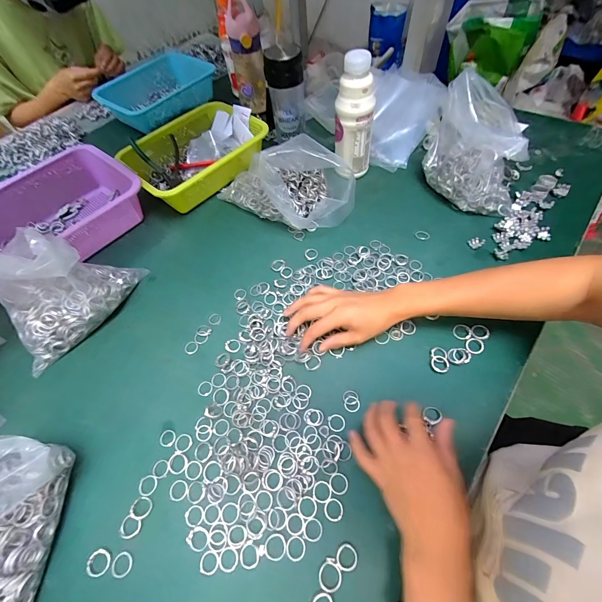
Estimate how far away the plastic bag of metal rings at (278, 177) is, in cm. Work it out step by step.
Edge pixels: (218, 196), (354, 196)
Real size ≈ 23.5 cm
Size in pixels = 354 − 218 = 136 px
Focal length ≈ 300 px
Distance = focal length × real size / size in pixels = 300 × 23.5 / 136 = 51.8 cm
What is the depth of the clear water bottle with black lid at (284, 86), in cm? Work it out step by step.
Edge pixels: (275, 44), (281, 142)
Real size ≈ 19.0 cm
Size in pixels = √((281 − 275)² + (142 − 44)²) = 98 px
Distance = focal length × real size / size in pixels = 300 × 19.0 / 98 = 58.2 cm
